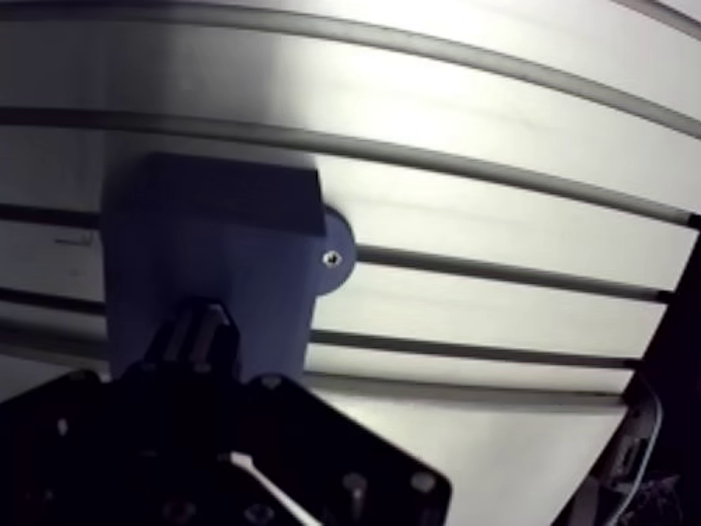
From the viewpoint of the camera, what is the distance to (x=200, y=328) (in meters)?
0.159

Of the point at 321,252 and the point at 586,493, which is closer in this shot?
the point at 321,252

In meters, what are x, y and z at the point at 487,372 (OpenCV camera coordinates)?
(0.079, 0.062, 0.297)

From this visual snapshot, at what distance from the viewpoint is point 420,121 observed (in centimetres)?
22.6

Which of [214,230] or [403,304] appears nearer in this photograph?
[214,230]

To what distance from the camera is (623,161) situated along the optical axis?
24.2 centimetres

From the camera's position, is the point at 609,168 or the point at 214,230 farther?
the point at 609,168

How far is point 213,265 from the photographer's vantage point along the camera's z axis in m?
0.172

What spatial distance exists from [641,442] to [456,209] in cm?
23.0

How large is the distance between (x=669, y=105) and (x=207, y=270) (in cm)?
23.4

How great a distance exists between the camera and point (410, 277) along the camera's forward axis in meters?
0.262

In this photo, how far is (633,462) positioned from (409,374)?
19.2 centimetres

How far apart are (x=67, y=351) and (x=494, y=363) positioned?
0.237 metres

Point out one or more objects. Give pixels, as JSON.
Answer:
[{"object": "screw", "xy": [330, 256]}]

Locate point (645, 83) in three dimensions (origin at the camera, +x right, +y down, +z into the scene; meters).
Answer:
(0.147, -0.088, 0.224)

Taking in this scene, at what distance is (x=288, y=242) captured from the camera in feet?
0.561

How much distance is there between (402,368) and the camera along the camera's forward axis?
0.289 m

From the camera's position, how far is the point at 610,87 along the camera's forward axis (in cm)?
22.5
